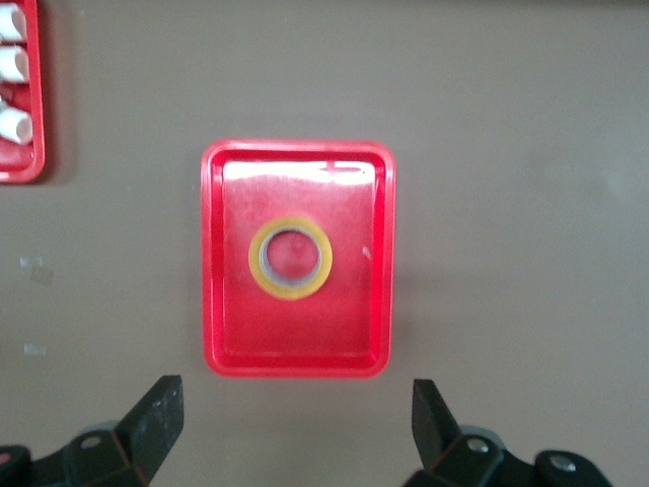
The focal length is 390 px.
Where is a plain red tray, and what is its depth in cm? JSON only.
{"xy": [330, 332], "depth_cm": 58.5}
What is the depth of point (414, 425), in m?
0.146
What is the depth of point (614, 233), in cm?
58.2
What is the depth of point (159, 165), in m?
0.560
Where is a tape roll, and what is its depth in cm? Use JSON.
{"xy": [285, 288], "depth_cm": 52.6}
